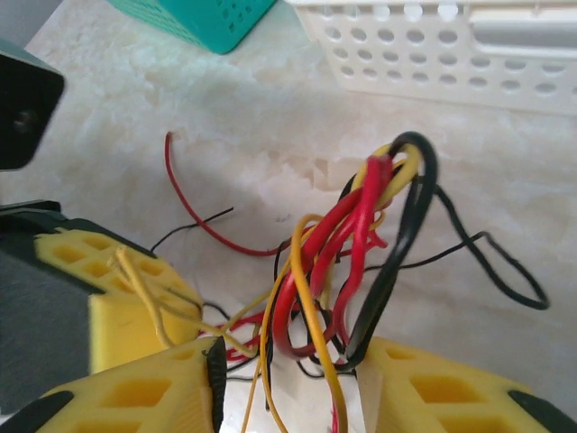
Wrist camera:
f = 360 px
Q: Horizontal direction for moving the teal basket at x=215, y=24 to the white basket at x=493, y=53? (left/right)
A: Right.
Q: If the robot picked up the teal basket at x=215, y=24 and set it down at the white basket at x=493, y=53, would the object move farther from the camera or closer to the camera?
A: Closer.
